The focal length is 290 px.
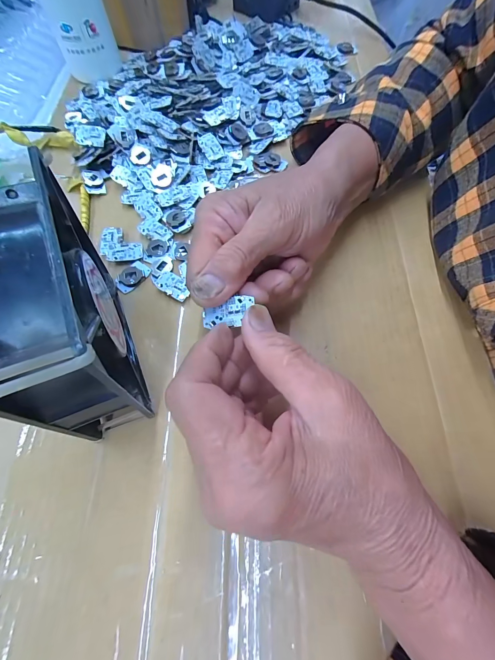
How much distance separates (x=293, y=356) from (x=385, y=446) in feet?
0.167

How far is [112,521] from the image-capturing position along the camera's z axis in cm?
17.8

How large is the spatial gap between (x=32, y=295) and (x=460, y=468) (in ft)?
0.822

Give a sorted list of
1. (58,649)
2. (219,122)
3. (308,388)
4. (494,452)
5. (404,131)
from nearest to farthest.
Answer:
1. (308,388)
2. (58,649)
3. (494,452)
4. (404,131)
5. (219,122)

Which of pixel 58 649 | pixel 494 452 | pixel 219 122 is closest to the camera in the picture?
pixel 58 649

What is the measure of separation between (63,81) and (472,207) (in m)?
0.475

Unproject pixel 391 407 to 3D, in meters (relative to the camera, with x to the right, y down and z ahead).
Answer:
(0.097, 0.052, 0.194)

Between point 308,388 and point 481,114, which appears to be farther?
point 481,114

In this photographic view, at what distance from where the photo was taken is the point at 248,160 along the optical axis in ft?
0.970

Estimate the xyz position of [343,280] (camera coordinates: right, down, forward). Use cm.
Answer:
(8.1, -4.2, 24.5)

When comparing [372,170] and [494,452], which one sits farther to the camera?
[372,170]

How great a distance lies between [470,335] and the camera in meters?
0.223

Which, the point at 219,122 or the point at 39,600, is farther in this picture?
the point at 219,122

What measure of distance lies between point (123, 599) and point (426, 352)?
25.1 centimetres

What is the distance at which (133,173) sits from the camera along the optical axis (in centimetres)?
28.2

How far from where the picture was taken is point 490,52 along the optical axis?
212mm

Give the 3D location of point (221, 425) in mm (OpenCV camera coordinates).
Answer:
(-9, 36, 107)

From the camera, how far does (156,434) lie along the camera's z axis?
197mm

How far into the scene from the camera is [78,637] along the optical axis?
0.154 meters

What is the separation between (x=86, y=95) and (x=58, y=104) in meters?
0.040

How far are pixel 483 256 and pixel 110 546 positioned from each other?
30.4 cm

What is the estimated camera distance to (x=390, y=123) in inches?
8.55

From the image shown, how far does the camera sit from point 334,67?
1.158 feet
